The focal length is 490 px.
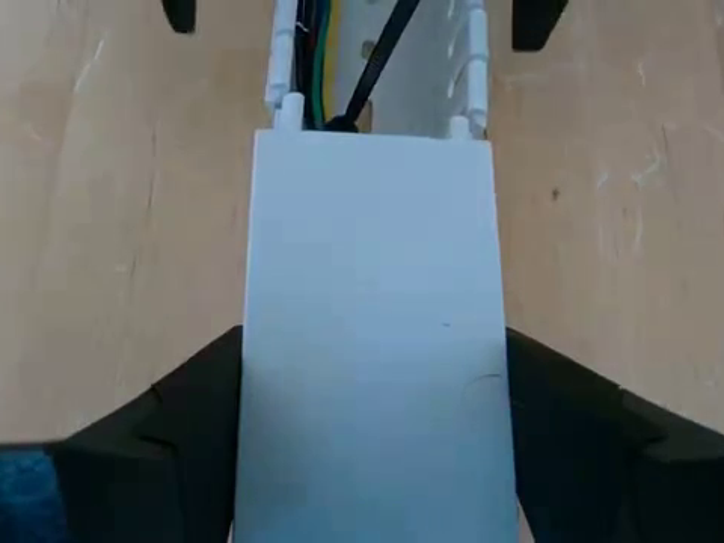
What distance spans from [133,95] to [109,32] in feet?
0.079

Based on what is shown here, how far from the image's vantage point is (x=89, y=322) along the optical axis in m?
0.124

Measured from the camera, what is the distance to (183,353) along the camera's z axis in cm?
12.6

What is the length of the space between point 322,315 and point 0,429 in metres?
0.092

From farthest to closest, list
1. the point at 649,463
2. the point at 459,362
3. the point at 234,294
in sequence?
the point at 234,294 → the point at 459,362 → the point at 649,463

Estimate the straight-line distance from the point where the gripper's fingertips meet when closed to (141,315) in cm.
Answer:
6.5

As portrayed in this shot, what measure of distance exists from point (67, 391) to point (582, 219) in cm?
15.2

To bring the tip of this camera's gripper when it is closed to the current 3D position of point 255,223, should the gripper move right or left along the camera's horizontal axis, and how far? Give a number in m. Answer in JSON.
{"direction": "left", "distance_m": 0.023}

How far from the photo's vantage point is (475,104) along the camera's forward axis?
0.350ft

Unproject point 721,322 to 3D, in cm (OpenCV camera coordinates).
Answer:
(10.4, 1.5, 14.8)

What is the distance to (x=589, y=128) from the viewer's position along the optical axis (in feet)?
0.524

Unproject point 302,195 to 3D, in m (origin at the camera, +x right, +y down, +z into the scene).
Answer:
(-0.012, -0.015, 0.095)

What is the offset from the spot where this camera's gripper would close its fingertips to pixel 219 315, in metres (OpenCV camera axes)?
(-0.041, -0.007, 0.020)

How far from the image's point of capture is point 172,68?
146mm

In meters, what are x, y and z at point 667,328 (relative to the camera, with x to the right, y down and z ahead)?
(0.087, 0.016, 0.146)

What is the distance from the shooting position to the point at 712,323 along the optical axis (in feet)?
0.486

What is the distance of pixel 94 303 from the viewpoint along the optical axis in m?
0.125

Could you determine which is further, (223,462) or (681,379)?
(681,379)

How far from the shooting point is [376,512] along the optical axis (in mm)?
81

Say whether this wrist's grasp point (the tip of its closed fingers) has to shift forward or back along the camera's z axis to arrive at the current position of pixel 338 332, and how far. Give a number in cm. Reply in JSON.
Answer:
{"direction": "back", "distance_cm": 2.0}

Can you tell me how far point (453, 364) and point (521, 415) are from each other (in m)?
0.016

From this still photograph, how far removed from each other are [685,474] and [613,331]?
0.299 ft

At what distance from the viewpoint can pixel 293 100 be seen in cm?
10.4

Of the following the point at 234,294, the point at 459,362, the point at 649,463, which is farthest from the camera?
the point at 234,294

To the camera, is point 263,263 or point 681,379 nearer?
point 263,263

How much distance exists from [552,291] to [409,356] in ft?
0.235

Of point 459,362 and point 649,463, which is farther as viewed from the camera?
point 459,362
